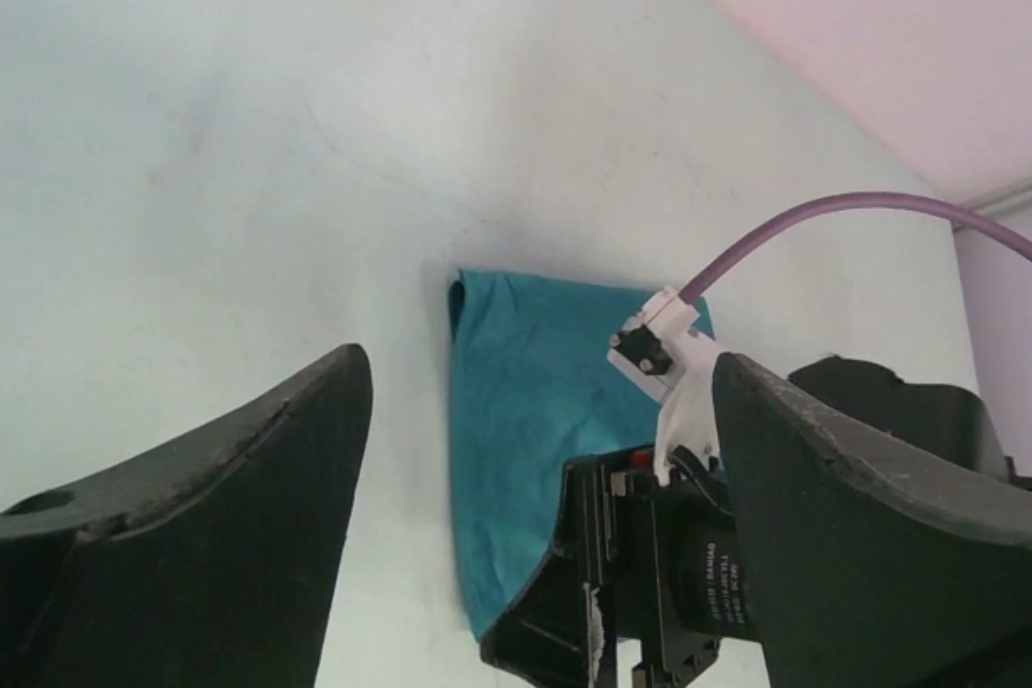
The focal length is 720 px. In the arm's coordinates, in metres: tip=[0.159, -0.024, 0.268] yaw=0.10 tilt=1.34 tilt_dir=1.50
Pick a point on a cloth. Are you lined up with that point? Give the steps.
Cloth: pixel (548, 406)
Spot straight below the gripper: (213, 500)
Gap right in the image ~ 0.198 m
Gap up in the image ~ 0.075 m
Image right, in the arm's axes = (cos(yaw), sin(yaw)) = (cos(0.10), sin(0.10)) = (0.995, 0.100)
Image up, in the arm's axes = (-sin(yaw), cos(yaw)) = (-0.100, 0.995)
Move = gap right * image right + gap up * image up = 0.198 * (0.995, 0.100) + 0.075 * (-0.100, 0.995) = (0.190, 0.094) m
Goal = tip + move = (0.159, -0.024) + (0.190, 0.094) = (0.349, 0.070) m
Length of the move = sqrt(0.190**2 + 0.094**2) = 0.212 m
Lined up (within 0.02 m)? 0.212 >= 0.02, so no
